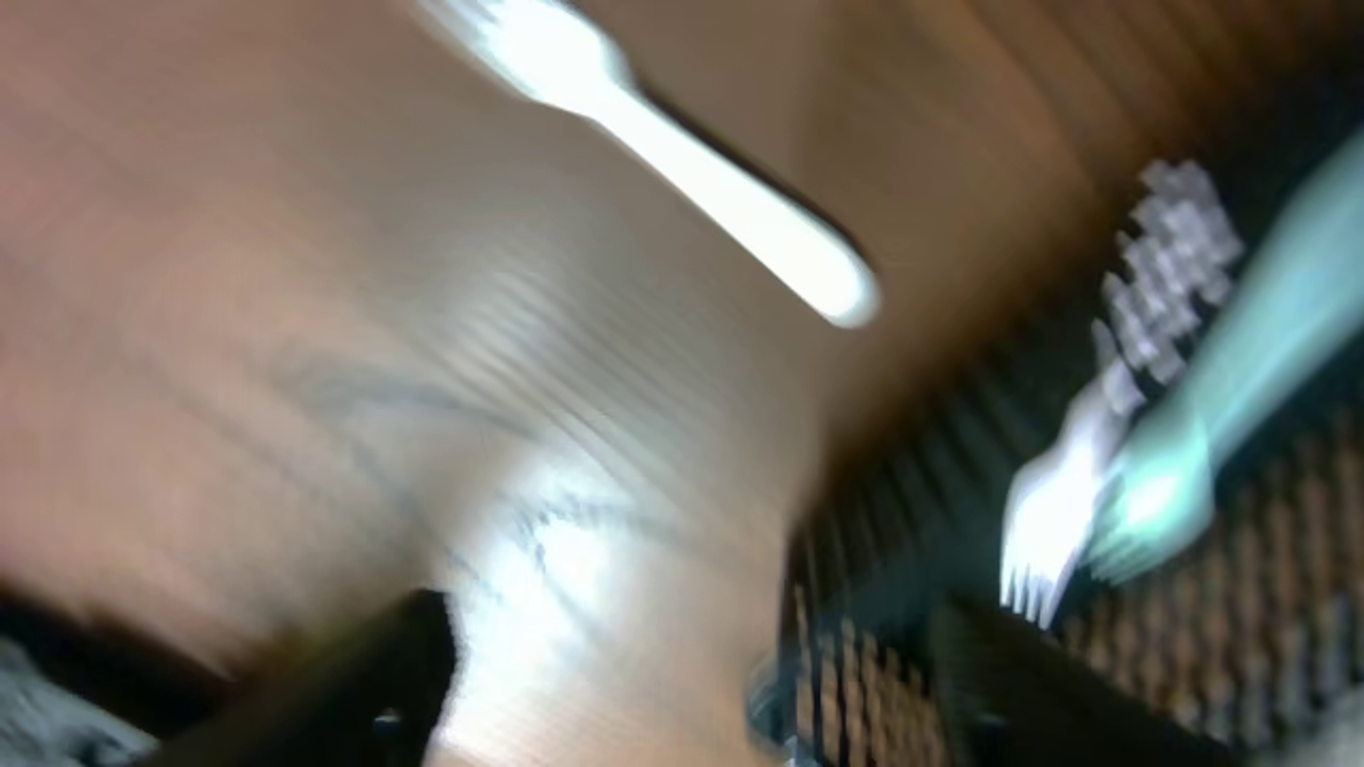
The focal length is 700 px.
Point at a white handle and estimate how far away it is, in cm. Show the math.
Pixel: (798, 246)
Edges: (612, 89), (873, 311)
Apparent span = √((873 - 612)² + (311 - 89)²) = 343 px
Actual span ≈ 11.3 cm
Distance from the camera = focal length × actual span / apparent span = 700 × 11.3 / 343 = 23.1 cm
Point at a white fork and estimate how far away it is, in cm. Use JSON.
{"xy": [550, 56], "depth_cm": 21.5}
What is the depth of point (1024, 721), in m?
0.079
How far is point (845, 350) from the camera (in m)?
0.245
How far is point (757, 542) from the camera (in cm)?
27.3
